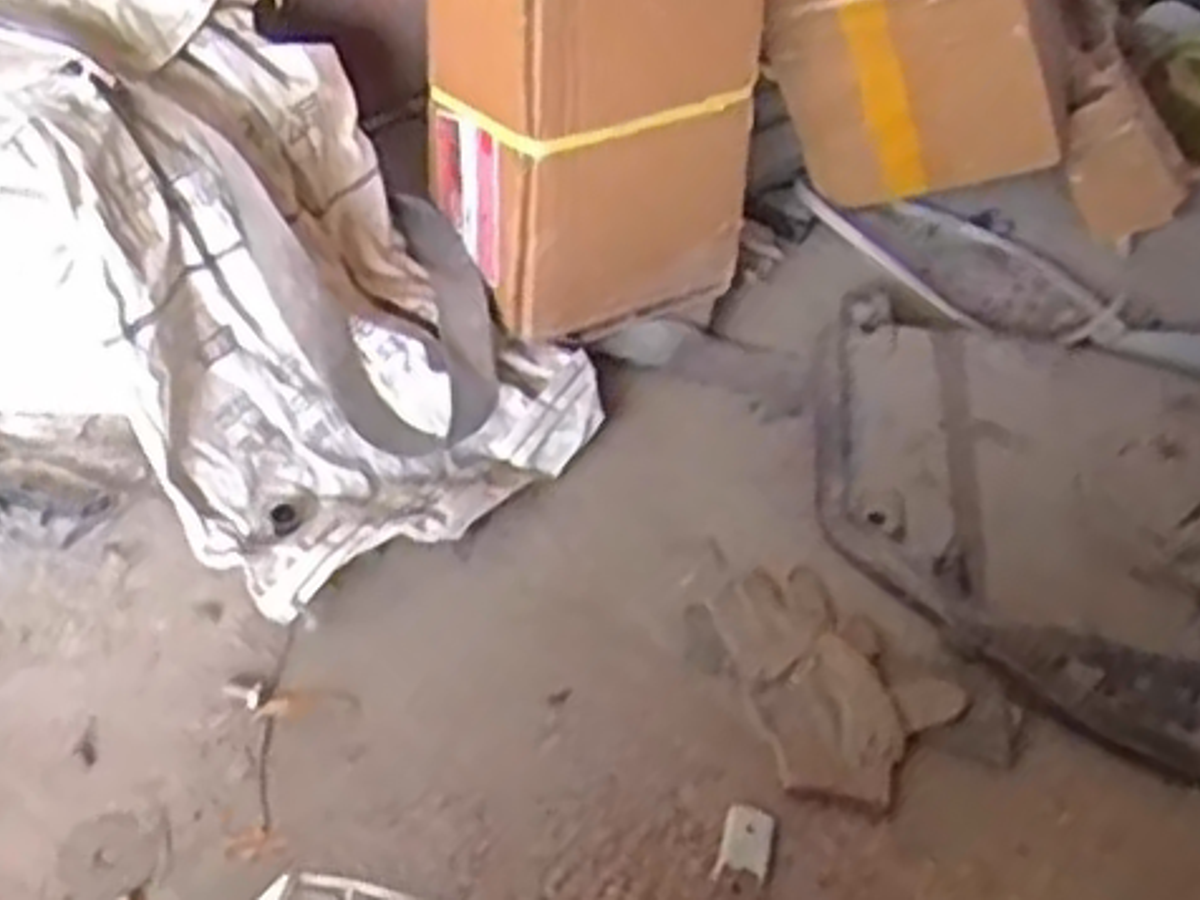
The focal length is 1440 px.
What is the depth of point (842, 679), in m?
1.035
